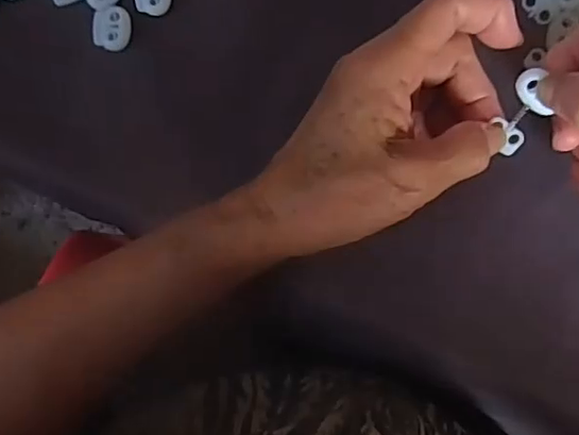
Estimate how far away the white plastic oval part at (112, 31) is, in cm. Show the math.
Edge pixels: (112, 5), (112, 52)
True size: about 2.4 cm
Apparent size = 52 - 5 = 47 px
Focal length: about 590 px
Depth = focal length * true size / apparent size = 590 * 2.4 / 47 = 30.1 cm
